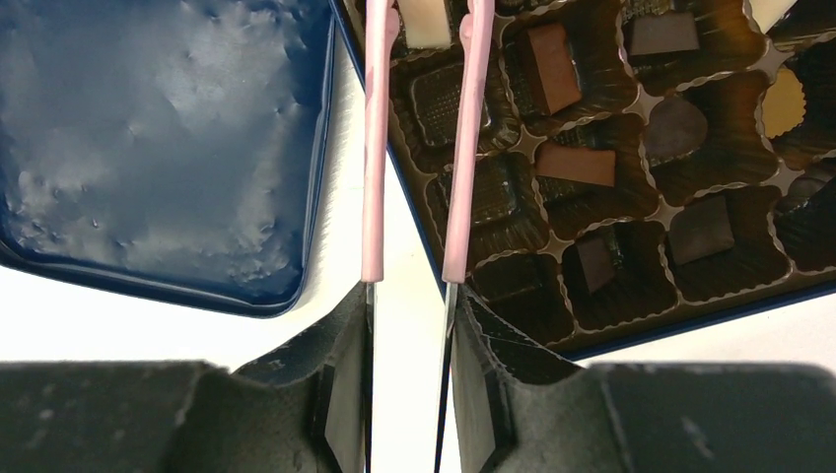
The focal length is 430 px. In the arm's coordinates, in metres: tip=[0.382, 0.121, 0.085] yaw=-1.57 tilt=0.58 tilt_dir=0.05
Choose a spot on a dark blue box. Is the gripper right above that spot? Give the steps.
Dark blue box: pixel (532, 296)
Spot straight below the gripper: (417, 225)
Gap right in the picture: about 0.060 m
Gap up in the picture: about -0.035 m
Picture right, in the arm's axes = (cos(yaw), sin(yaw)) = (cos(-1.57), sin(-1.57)) = (0.001, -1.000)
Picture up, in the arm's axes = (-sin(yaw), cos(yaw)) = (1.000, 0.001)
Move = gap right * picture right + gap up * picture up = 0.060 * (0.001, -1.000) + (-0.035) * (1.000, 0.001) = (-0.035, -0.060) m
New position = tip + move = (0.382, 0.121) + (-0.035, -0.060) = (0.347, 0.061) m
Distance to move = sqrt((-0.035)^2 + (-0.060)^2) = 0.069 m
Lined up (within 0.02 m)? 0.069 >= 0.02, so no
